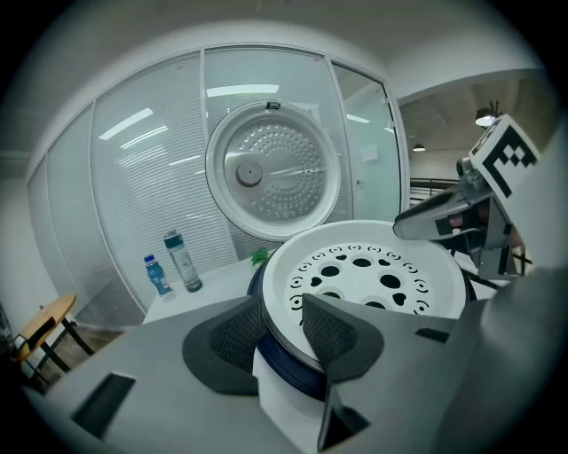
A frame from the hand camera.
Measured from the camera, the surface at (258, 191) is 223 millimeters away.
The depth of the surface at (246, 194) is 215 millimeters.
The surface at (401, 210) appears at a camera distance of 1417 millimeters.
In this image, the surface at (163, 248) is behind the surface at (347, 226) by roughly 582 millimeters.
